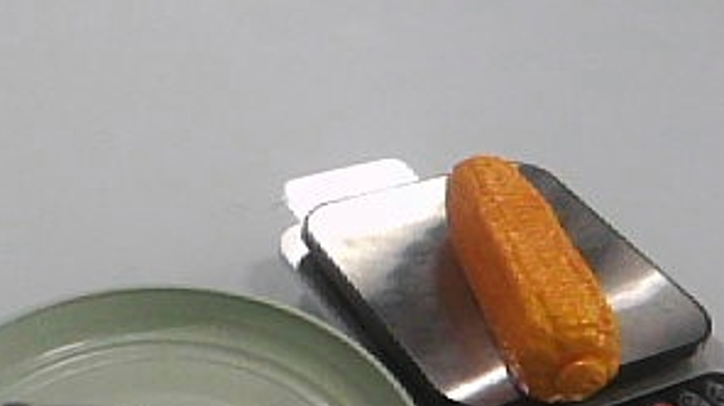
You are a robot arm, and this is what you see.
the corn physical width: 0.044 m
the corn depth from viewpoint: 0.442 m
